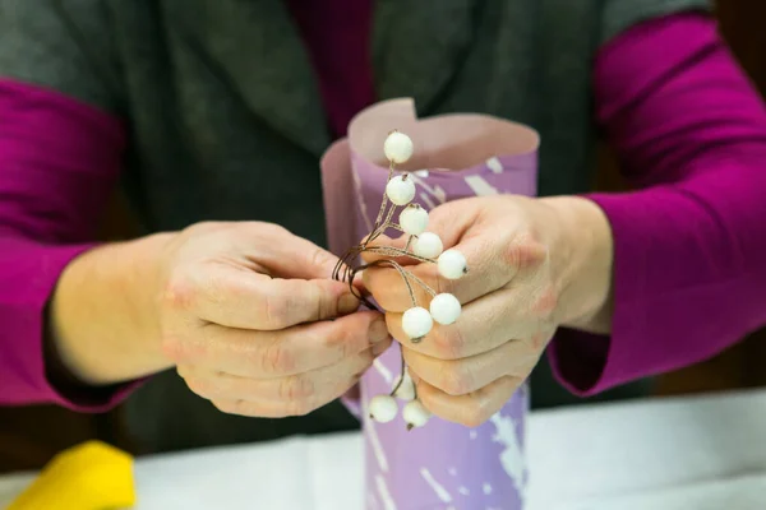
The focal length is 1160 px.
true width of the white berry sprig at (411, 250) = 2.2 inches
